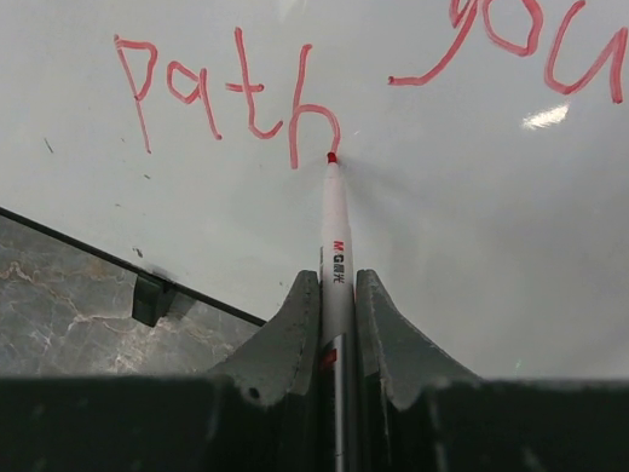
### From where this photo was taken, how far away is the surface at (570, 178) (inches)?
It's about 6.1 inches away.

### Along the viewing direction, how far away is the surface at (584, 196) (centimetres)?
Somewhere near 15.7 centimetres.

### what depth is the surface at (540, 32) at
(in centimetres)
Roughly 13.4 centimetres from the viewpoint.

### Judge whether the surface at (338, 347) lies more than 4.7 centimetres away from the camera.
Yes

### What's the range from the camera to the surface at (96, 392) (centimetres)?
I'd say 3.5 centimetres.

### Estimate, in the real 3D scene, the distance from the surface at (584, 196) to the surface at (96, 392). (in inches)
6.2 inches

